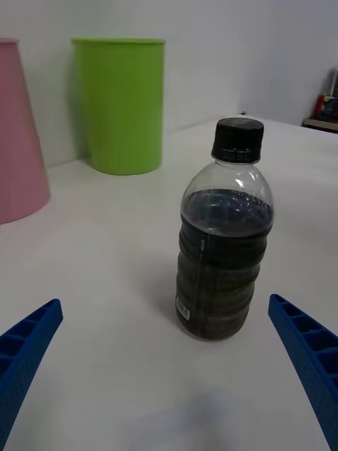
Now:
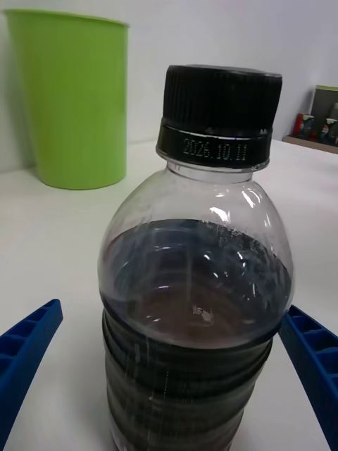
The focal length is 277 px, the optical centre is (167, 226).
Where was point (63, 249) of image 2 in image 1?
[123, 218]
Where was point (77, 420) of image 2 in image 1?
[152, 309]
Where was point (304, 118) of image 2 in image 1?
[325, 99]
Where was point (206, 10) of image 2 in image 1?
[227, 9]
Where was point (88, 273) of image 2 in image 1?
[144, 233]
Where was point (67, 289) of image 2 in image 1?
[132, 243]
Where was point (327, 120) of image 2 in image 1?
out of view
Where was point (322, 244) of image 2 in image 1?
[321, 212]
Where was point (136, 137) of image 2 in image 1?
[166, 128]
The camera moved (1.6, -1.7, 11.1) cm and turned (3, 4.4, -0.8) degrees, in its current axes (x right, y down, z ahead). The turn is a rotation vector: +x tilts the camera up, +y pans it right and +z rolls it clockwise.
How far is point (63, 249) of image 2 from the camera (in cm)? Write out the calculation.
Same point in image 1: (123, 218)
Lens distortion: small
With the camera's turn undone = (123, 218) rotated by (-3, -4.4, 0.8) degrees = (101, 232)
Parallax in x = 101 - 63 = 38 px
Pixels from centre = 101 - 167 = -66 px
Depth = (focal length × move right - pixels from centre × move ahead) / parallax = (277 × 1.6 - (-66) × 11.1) / 38 = (443.2 - (-732.6)) / 38 = 1175.8 / 38 = 30.9 cm
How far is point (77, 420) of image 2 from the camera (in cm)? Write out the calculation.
Same point in image 1: (152, 309)
Lens distortion: small
With the camera's turn undone = (152, 309) rotated by (-3, -4.4, 0.8) degrees = (129, 325)
Parallax in y = 325 - 420 = -95 px
Pixels from centre = 325 - 226 = 99 px
Depth = (focal length × move down - pixels from centre × move ahead) / parallax = (277 × (-1.7) - 99 × 11.1) / (-95) = (-470.9 - 1098.9) / (-95) = -1569.8 / (-95) = 16.5 cm
